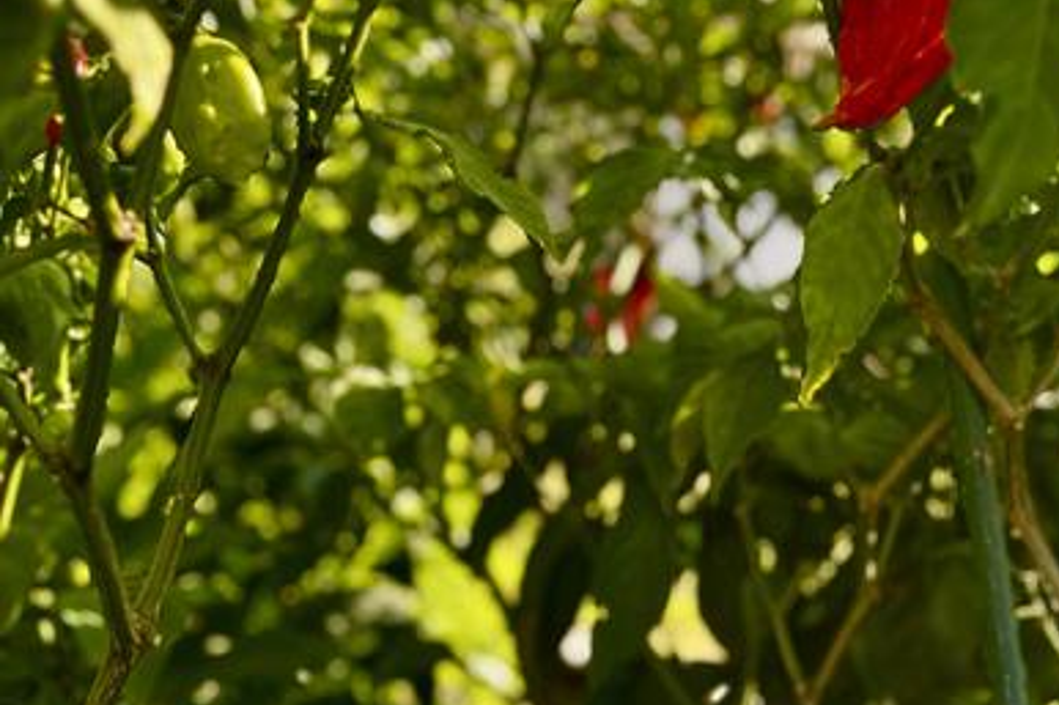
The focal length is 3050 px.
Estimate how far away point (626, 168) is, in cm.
104.6
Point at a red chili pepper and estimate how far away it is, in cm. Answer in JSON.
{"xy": [895, 6], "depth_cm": 82.6}
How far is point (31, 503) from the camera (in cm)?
113.8
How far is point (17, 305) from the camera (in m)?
0.873
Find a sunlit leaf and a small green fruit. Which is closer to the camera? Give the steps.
Sunlit leaf: at (1024, 67), depth ≈ 71.2 cm
Small green fruit: at (220, 111), depth ≈ 79.6 cm
Comparison: 71.2 < 79.6
Closer: sunlit leaf
